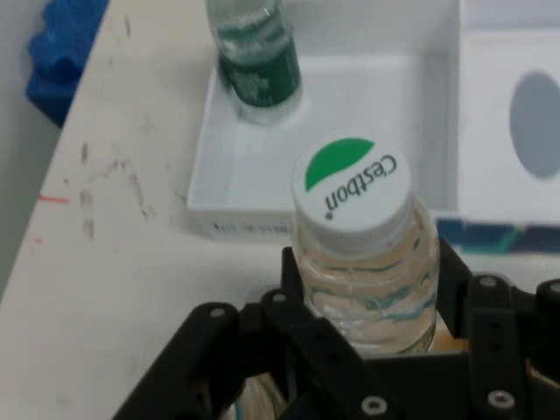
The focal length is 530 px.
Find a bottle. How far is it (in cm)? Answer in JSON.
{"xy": [251, 30], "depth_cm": 38.1}
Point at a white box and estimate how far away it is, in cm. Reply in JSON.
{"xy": [403, 72], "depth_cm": 49.2}
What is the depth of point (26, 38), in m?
0.663
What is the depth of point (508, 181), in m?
0.364
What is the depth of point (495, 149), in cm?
37.5
